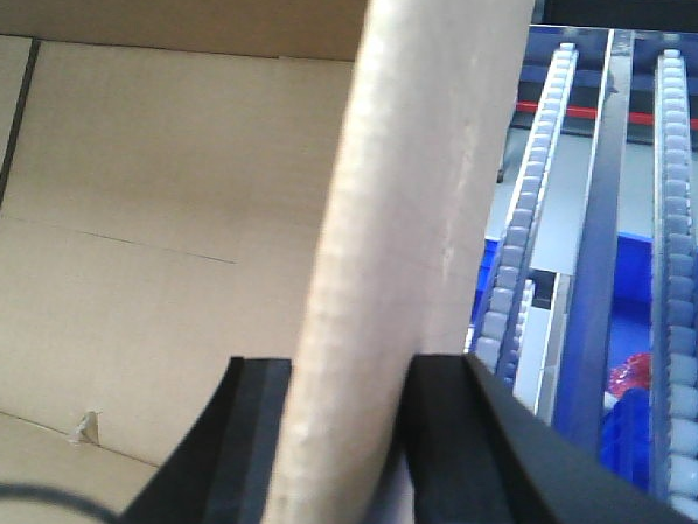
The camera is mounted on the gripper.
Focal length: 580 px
From where the picture was taken, the point at (x=26, y=32) is about 41.0 centimeters away.
The distance separating the point at (x=245, y=53) and the point at (x=76, y=146) is roughly 14.0 centimeters.
Going straight from the point at (x=288, y=432) to the point at (x=113, y=400) covers 32.8 centimeters.
